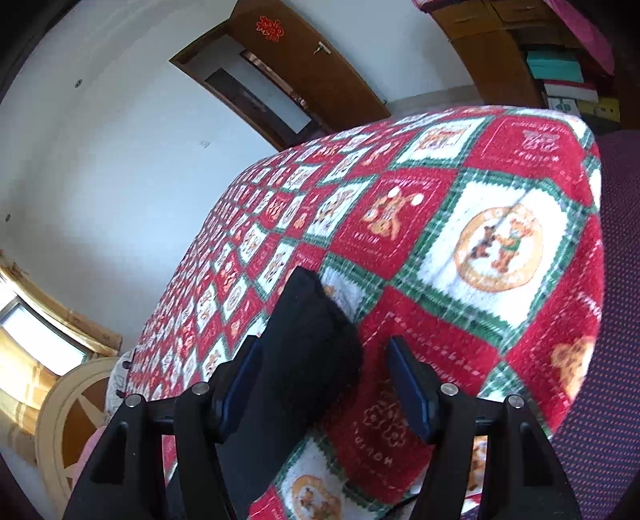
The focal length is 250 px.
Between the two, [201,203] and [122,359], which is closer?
[122,359]

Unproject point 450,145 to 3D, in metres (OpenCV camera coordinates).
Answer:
(0.099, -0.096, 0.150)

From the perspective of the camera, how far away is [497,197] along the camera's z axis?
0.10m

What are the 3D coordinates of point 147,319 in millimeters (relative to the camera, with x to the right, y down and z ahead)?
(-1661, 449, 1954)

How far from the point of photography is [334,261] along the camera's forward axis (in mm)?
194

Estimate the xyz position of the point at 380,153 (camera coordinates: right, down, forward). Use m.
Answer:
(0.069, -0.133, 0.249)

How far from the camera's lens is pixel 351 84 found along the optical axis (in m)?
1.61

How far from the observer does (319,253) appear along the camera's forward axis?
23.0 cm

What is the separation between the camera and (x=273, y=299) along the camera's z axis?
0.936 feet

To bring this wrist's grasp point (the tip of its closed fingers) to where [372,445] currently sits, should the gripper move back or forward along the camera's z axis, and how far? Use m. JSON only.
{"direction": "back", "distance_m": 0.036}

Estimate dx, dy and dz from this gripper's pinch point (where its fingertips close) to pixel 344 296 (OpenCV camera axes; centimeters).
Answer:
(1.6, -2.1, 3.2)

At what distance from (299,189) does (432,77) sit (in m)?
1.52

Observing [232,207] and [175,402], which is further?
[232,207]

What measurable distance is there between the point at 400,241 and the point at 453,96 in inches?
67.32

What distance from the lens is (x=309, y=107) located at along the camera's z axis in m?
2.28

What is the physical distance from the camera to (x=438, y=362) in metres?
0.09

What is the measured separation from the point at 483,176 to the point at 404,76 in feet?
6.04

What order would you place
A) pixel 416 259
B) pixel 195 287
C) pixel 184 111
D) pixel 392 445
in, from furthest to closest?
pixel 184 111, pixel 195 287, pixel 416 259, pixel 392 445

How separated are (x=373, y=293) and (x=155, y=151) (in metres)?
2.31

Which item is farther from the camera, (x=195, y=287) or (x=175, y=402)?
(x=195, y=287)

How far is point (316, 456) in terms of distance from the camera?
114 millimetres

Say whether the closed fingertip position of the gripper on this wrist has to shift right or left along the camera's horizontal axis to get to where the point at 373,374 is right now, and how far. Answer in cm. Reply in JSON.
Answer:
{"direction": "right", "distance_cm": 2.6}

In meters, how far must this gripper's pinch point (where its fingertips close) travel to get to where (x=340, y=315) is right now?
0.03

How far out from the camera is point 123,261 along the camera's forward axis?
5.640ft

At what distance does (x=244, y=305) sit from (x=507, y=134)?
379 millimetres

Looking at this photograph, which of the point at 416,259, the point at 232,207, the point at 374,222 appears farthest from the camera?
the point at 232,207

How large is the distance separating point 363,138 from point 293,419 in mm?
432
